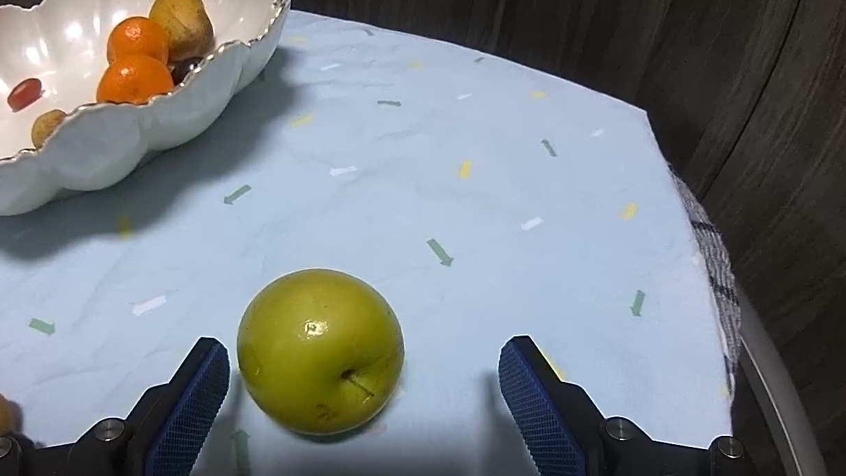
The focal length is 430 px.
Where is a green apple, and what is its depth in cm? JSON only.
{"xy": [321, 351], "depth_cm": 10.1}
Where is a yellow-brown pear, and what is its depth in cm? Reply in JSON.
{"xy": [182, 24], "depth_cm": 25.1}
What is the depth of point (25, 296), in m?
0.144
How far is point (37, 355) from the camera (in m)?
0.127
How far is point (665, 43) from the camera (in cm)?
26.8
